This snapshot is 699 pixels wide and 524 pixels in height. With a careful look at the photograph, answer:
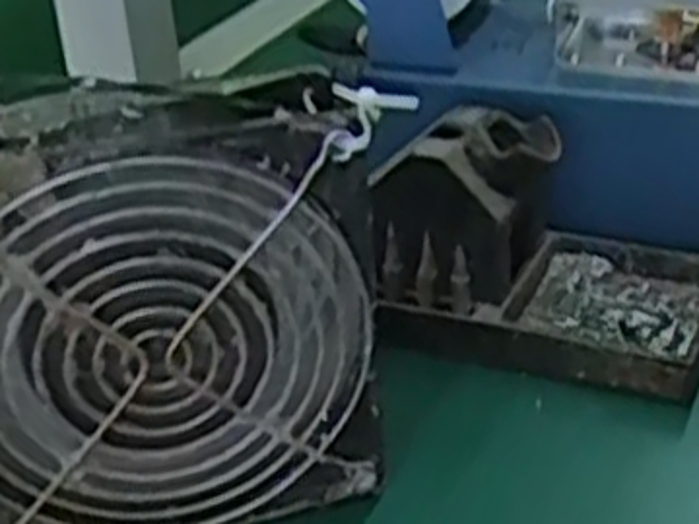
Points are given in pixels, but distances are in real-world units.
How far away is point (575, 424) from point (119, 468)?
0.142m

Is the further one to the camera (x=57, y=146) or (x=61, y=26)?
(x=61, y=26)

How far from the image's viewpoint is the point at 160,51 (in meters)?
0.652

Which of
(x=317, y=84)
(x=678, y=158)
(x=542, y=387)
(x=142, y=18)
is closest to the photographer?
(x=317, y=84)

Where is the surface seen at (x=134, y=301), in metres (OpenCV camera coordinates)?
(-0.054, 0.010, 0.333)

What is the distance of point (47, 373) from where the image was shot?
33.5 cm

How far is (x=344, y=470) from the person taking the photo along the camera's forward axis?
1.228 ft

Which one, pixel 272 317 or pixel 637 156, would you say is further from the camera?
pixel 637 156

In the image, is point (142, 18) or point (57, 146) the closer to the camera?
point (57, 146)

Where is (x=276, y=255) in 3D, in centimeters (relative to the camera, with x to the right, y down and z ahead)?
(-1.9, -0.2, 33.6)

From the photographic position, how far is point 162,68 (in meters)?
0.657

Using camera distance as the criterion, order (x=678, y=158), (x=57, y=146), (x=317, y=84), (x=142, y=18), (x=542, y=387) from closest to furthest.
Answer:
(x=57, y=146) < (x=317, y=84) < (x=542, y=387) < (x=678, y=158) < (x=142, y=18)

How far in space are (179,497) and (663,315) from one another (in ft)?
0.611

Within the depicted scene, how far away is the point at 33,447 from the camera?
0.343 m

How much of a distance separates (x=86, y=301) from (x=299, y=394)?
6.3 cm

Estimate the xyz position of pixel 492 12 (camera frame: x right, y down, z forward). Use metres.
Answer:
(0.060, -0.105, 0.540)

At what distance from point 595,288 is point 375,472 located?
0.448ft

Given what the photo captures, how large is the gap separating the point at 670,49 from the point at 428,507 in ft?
0.749

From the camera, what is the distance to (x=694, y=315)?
0.442 m

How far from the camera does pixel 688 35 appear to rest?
49.5 cm

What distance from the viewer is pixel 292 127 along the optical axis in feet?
1.063

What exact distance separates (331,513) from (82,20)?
34.6 centimetres

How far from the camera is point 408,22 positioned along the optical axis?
0.487 meters
